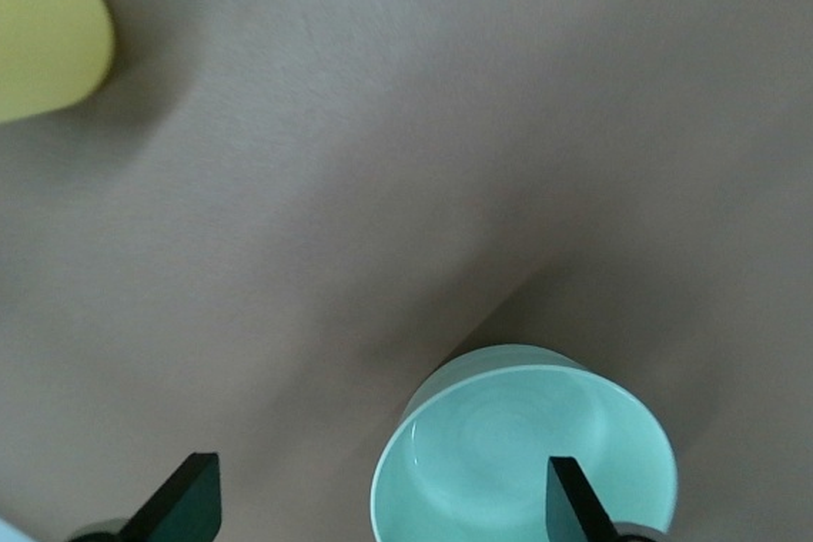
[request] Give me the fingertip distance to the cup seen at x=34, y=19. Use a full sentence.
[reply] The cup seen at x=34, y=19 lies roughly 15.8 cm from the fingertips.
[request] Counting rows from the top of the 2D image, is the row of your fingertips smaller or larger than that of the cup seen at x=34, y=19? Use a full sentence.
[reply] The row number is larger for the fingertips.
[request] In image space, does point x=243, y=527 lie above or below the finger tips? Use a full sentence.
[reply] In the photo, point x=243, y=527 is below the finger tips.
